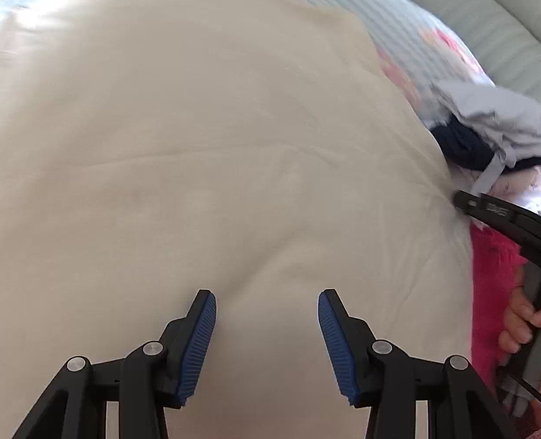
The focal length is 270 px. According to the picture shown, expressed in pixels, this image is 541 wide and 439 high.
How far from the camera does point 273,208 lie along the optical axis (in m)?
0.16

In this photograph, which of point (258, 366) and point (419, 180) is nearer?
point (258, 366)

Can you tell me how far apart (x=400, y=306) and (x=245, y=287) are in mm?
106

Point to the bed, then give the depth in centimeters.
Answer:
(424,46), 34.8 centimeters

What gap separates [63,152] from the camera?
0.434 ft

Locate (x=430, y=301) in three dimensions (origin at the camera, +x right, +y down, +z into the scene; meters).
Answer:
(0.119, 0.059, 0.170)

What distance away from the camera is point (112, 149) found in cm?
14.5

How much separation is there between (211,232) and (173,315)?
0.05 metres

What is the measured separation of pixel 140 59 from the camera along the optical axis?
18.6 cm

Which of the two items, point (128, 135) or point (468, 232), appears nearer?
point (128, 135)

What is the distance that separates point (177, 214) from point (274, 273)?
62mm

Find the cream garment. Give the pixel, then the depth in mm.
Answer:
[183,181], 152 mm

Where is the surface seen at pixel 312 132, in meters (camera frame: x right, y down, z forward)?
(0.033, -0.069, 0.206)

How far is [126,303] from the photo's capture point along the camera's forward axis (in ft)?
0.37

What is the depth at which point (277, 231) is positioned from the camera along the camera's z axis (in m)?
0.16

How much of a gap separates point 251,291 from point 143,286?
0.06 meters

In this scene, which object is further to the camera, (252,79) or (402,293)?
(252,79)

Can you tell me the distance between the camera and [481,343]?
15.9 cm

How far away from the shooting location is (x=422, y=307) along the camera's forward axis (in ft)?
0.54
